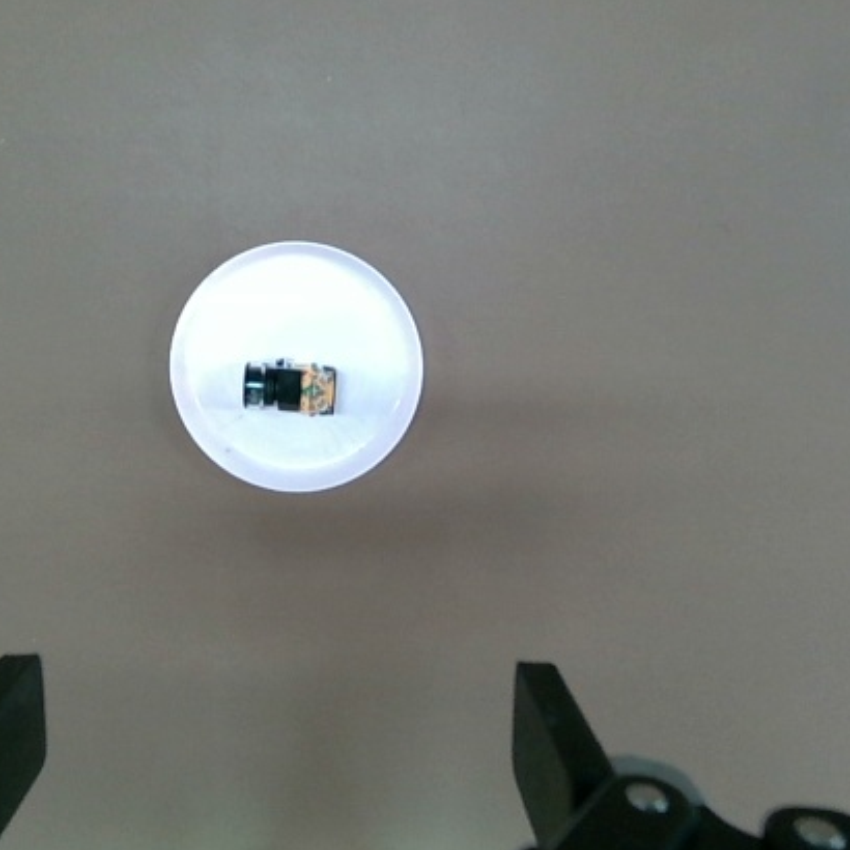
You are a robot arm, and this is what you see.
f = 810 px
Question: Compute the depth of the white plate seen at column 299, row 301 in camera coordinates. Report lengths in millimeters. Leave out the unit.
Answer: 591

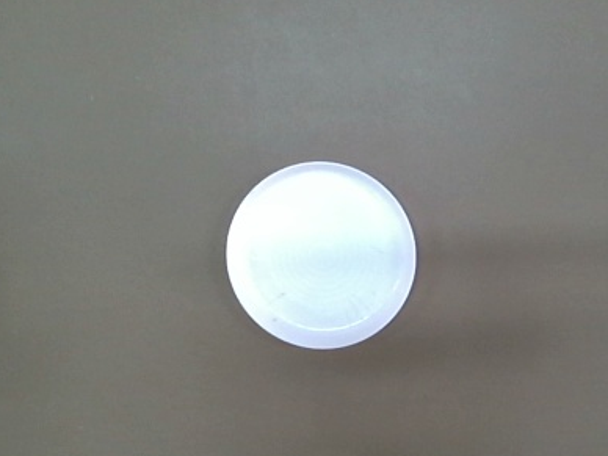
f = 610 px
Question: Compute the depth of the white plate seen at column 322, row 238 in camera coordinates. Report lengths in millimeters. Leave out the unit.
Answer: 599

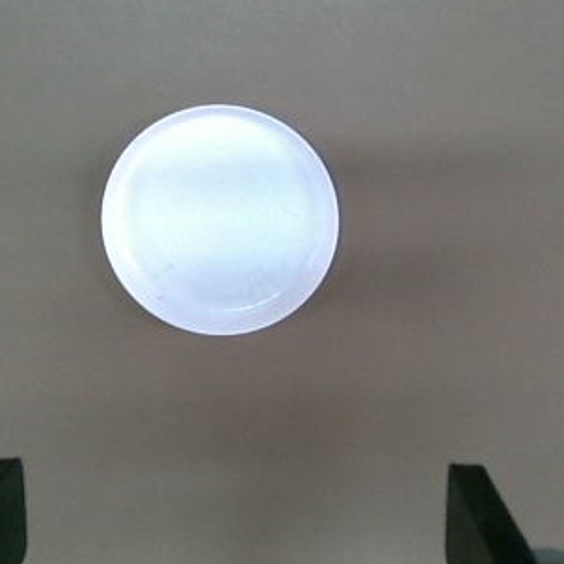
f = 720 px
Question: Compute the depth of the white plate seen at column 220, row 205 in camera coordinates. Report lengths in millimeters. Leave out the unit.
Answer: 573

